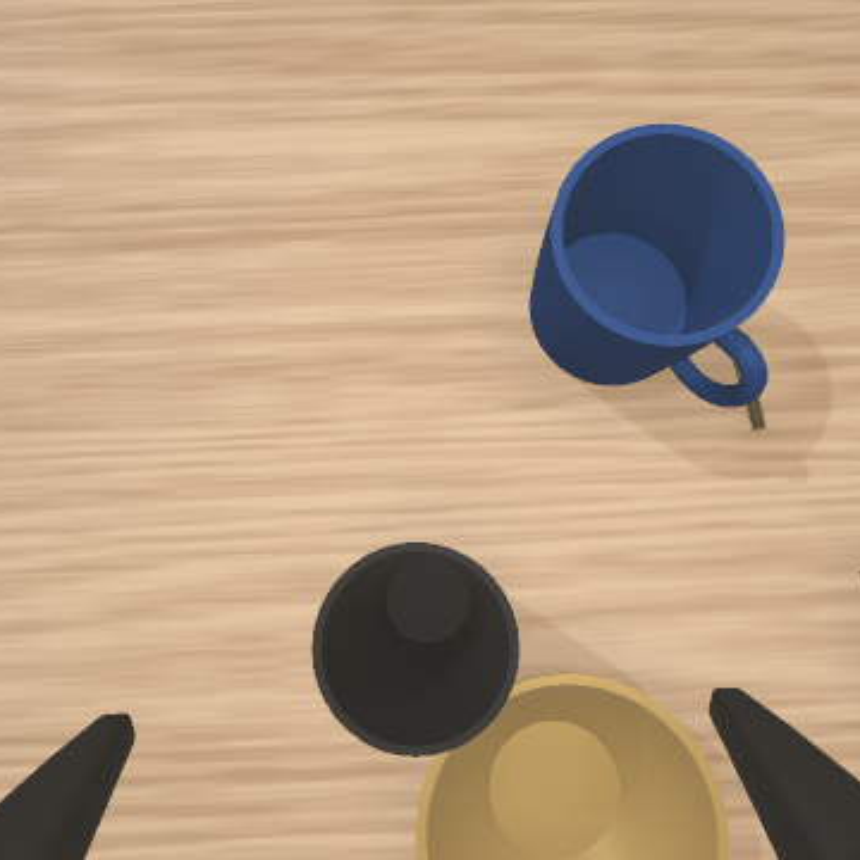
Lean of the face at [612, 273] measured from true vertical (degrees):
90°
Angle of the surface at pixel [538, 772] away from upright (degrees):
90°
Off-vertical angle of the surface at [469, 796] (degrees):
41°
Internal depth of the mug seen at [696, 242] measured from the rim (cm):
8.5 cm
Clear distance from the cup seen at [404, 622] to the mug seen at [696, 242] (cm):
9.8 cm
